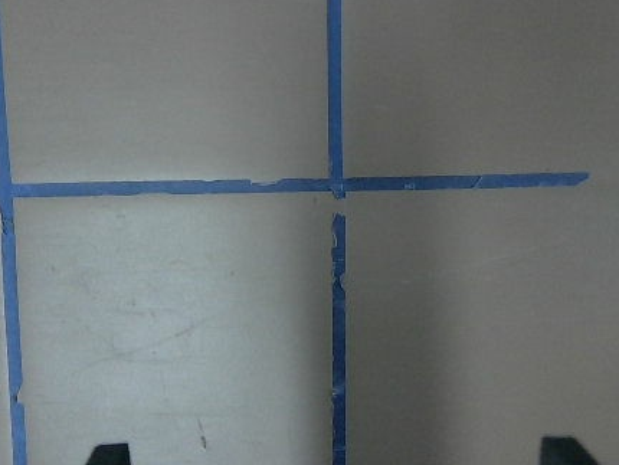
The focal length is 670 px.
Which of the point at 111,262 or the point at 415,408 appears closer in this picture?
the point at 111,262

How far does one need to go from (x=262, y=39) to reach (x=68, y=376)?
0.29 m

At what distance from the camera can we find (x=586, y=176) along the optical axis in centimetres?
50.1

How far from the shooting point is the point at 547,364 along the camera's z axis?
1.702 ft

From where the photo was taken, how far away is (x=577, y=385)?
52.3 centimetres

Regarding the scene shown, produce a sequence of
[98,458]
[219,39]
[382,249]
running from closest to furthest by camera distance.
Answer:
[98,458]
[219,39]
[382,249]

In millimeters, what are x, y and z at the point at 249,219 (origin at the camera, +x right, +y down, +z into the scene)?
(-44, -10, 487)

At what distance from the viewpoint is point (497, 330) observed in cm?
51.2

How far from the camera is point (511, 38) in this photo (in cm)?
48.2

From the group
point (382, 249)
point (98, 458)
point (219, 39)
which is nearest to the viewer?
point (98, 458)

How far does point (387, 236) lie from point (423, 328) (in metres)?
0.08

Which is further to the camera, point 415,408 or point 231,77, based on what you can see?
point 415,408

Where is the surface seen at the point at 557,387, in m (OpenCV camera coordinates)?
(0.189, 0.118, 0.522)

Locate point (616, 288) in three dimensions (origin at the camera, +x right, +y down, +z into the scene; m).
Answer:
(0.231, 0.042, 0.514)

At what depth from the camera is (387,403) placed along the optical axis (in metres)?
0.51

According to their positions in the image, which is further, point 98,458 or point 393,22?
point 393,22

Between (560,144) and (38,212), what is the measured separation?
384 mm

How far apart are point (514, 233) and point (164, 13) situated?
300mm

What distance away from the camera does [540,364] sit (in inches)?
20.41

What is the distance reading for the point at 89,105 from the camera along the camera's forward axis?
466 millimetres

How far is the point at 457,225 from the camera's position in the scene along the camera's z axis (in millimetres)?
499

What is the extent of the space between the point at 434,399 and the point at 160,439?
21.0 centimetres

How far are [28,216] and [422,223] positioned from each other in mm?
288
